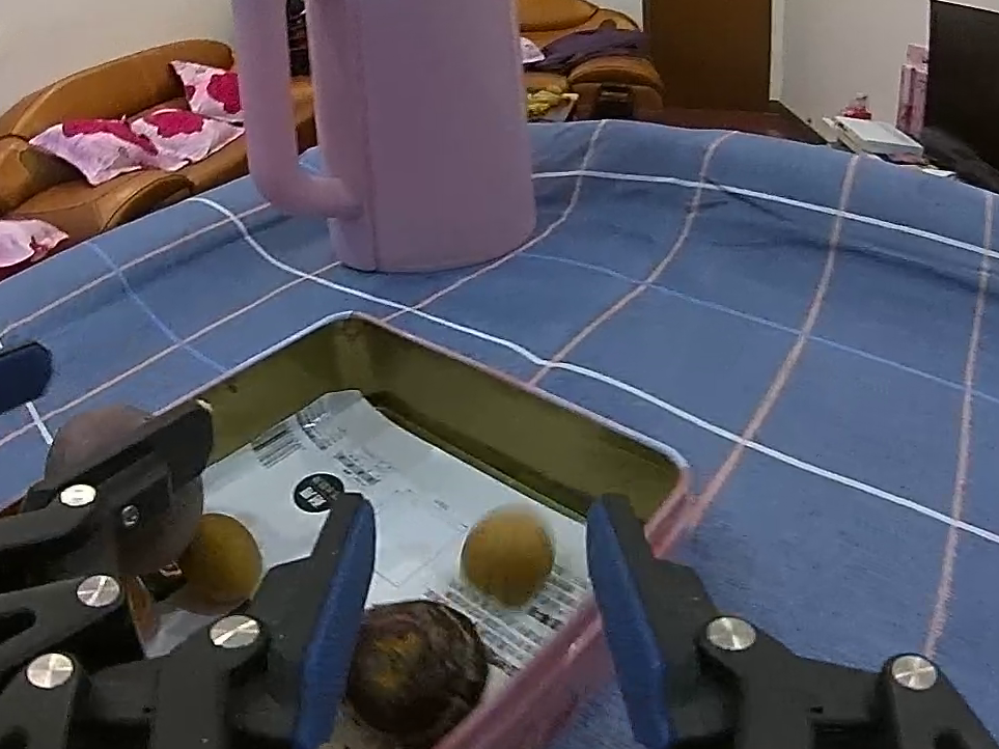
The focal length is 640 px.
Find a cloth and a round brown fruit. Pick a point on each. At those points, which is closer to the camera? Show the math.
Cloth: pixel (604, 39), depth ≈ 316.4 cm
Round brown fruit: pixel (506, 560), depth ≈ 17.6 cm
Depths: 17.6 < 316.4
Closer: round brown fruit
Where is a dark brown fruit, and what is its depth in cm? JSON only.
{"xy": [419, 658], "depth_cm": 13.6}
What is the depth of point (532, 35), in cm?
345.2
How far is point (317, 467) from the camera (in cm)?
23.0
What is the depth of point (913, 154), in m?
1.575
